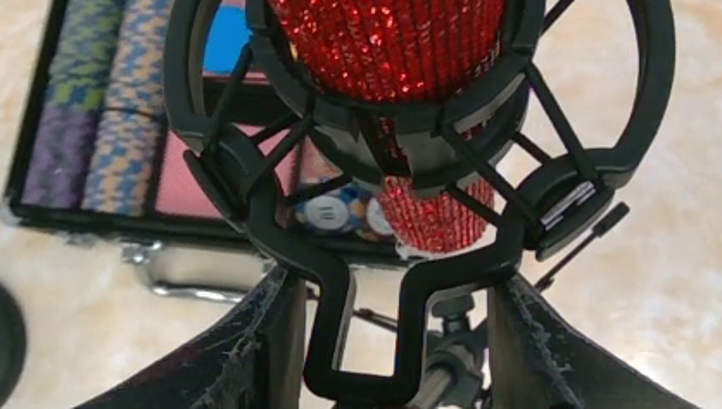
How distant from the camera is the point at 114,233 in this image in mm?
498

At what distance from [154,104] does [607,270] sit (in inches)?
12.57

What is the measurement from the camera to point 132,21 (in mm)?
519

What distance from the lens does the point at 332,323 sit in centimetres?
12.4

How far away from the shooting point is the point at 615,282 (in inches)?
18.52

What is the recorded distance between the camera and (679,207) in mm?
472

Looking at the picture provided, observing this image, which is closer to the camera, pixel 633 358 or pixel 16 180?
pixel 633 358

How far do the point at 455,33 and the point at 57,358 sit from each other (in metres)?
0.488

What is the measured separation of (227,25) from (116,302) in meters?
0.207

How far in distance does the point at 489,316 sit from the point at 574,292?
1.172ft

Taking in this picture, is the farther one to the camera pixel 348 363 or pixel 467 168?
pixel 348 363

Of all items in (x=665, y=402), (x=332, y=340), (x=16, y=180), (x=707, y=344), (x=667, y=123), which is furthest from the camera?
(x=16, y=180)

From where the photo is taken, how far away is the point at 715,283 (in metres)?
0.458

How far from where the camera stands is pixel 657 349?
1.502ft

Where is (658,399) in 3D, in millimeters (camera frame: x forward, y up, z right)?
(81, -22, 33)

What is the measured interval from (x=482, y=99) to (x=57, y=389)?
1.572 ft

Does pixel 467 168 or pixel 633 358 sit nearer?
pixel 467 168

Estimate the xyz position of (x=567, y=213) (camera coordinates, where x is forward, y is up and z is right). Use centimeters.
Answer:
(13.7, -0.2, 3.9)

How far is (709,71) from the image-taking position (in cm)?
48.6

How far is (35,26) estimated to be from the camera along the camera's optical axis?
58.7 centimetres

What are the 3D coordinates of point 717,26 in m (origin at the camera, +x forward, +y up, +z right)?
(0.491, 0.122, 0.246)

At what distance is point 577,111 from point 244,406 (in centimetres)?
44.8

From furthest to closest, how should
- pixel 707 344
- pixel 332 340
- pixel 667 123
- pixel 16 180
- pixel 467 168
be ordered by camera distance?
pixel 16 180
pixel 667 123
pixel 707 344
pixel 467 168
pixel 332 340
